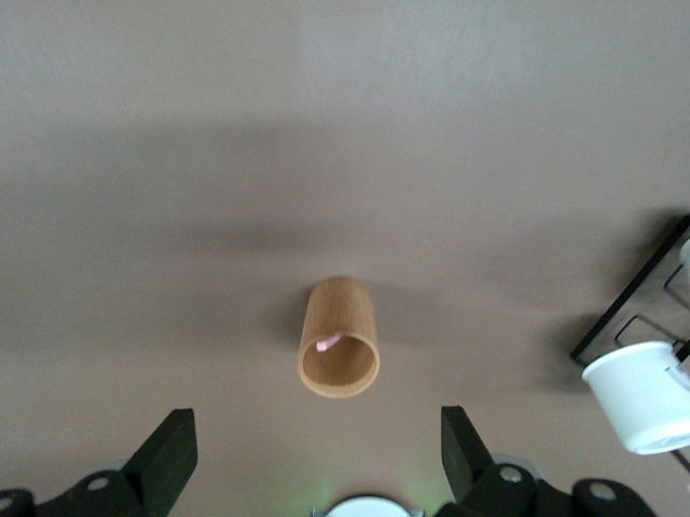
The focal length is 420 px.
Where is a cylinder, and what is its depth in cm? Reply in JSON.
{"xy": [339, 361], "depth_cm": 48.4}
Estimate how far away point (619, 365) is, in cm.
43.6
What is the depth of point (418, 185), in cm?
46.8
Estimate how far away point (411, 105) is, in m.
0.43
